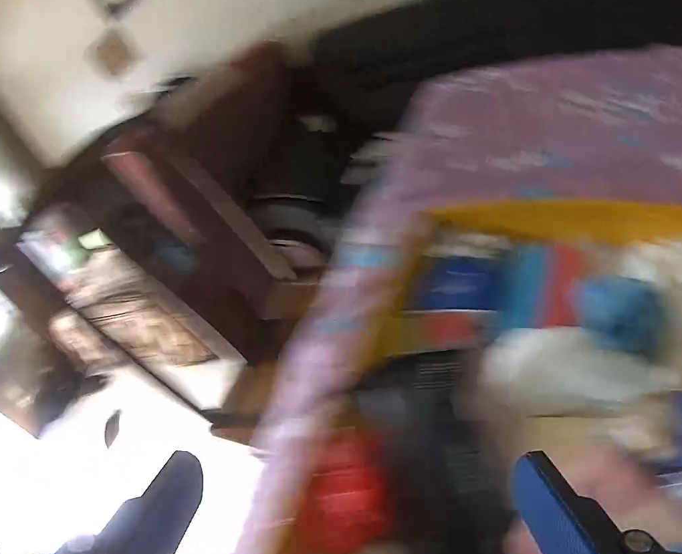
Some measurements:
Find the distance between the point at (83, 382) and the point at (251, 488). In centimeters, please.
263.6 centimeters

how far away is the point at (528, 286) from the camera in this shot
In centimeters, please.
24.1 centimeters

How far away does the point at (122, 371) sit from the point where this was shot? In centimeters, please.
205.6 centimeters

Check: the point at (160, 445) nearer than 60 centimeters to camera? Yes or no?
No

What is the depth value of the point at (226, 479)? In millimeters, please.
1200 millimeters

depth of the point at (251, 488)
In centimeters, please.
24.3 centimeters

